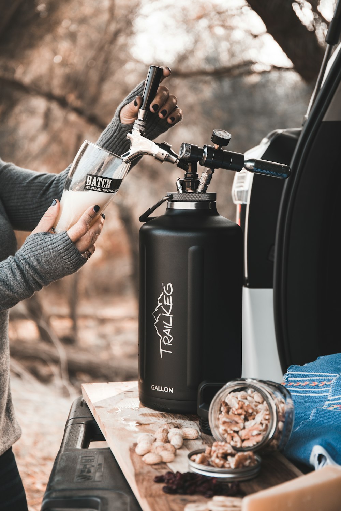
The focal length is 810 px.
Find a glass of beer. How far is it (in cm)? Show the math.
Position in the image: (89, 184)
Edge pixels: (57, 232), (110, 152)
Size in pixels = √((110 - 57)² + (232 - 152)²) = 96 px
Physical size ≈ 14.5 cm
Distance = focal length × physical size / size in pixels = 810 × 14.5 / 96 = 122.3 cm
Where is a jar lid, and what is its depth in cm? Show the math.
Position in the image: (224, 471)
Edge pixels: (188, 465), (257, 474)
Size in pixels = √((257 - 188)² + (474 - 465)²) = 70 px
Physical size ≈ 8.7 cm
Distance = focal length × physical size / size in pixels = 810 × 8.7 / 70 = 100.7 cm
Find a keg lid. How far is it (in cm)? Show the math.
Position in the image: (191, 197)
Edge pixels: (167, 195), (216, 197)
Size in pixels = √((216 - 167)² + (197 - 195)²) = 49 px
Physical size ≈ 7.5 cm
Distance = focal length × physical size / size in pixels = 810 × 7.5 / 49 = 124.0 cm
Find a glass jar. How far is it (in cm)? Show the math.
Position in the image: (252, 415)
Edge pixels: (208, 411), (293, 418)
Size in pixels = √((293 - 208)² + (418 - 411)²) = 85 px
Physical size ≈ 11.1 cm
Distance = focal length × physical size / size in pixels = 810 × 11.1 / 85 = 105.8 cm
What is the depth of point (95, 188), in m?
1.213
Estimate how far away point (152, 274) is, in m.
1.231
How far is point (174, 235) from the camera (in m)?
1.194
